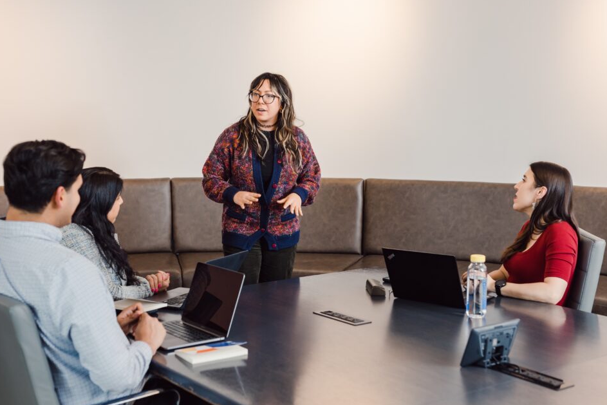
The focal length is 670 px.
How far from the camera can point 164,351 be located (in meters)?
1.91

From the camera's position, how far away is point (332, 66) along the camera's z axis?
5.00m

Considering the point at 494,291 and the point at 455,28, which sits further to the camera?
the point at 455,28

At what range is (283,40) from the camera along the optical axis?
16.4 feet

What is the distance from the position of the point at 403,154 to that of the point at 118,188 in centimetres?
275

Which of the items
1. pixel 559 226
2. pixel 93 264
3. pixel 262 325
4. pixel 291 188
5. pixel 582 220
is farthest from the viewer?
pixel 582 220

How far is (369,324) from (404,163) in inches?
115

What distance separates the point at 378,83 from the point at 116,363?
12.2 feet

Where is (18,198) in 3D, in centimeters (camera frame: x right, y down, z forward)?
(-71, -1, 166)

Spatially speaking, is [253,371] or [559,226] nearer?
[253,371]

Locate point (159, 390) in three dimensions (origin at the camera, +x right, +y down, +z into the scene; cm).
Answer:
(-40, 52, 185)

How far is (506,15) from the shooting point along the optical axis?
4.63m

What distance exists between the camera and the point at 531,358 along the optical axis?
185 centimetres

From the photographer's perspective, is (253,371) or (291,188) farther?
(291,188)

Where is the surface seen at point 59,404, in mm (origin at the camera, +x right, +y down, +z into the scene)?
(-616, 511, 1687)

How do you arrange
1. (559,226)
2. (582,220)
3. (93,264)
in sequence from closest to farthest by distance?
1. (93,264)
2. (559,226)
3. (582,220)

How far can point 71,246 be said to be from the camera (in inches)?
98.2

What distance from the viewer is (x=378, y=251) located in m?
4.74

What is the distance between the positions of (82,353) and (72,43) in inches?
141

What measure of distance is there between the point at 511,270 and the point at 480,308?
0.56 metres

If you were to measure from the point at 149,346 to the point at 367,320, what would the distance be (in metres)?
0.77

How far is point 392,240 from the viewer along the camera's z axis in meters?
4.68

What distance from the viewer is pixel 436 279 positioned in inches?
95.5
